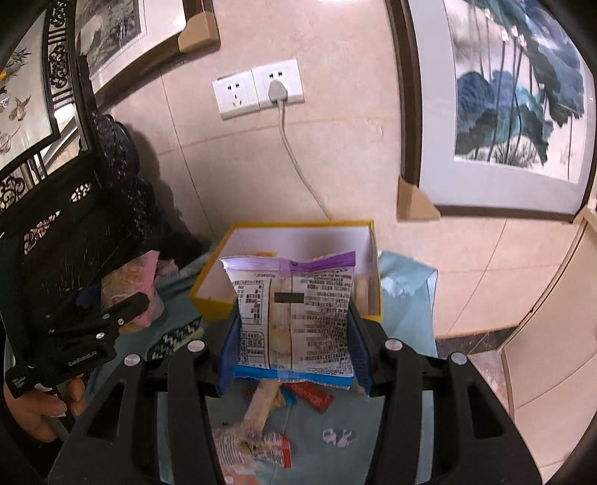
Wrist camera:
Is pixel (119, 324) farther from the camera than pixel (461, 192), or is it the other way around?
1: pixel (119, 324)
2: pixel (461, 192)
2
Measure the straight-line distance from pixel (363, 370) to pixel (237, 387).
1: 357 millimeters
2: 236 millimeters
3: 540 millimeters
1
What's the depth of pixel (237, 387) in this frame?
1: 141 millimeters
2: 218 millimeters
3: 91 millimeters
4: 337 millimeters
4
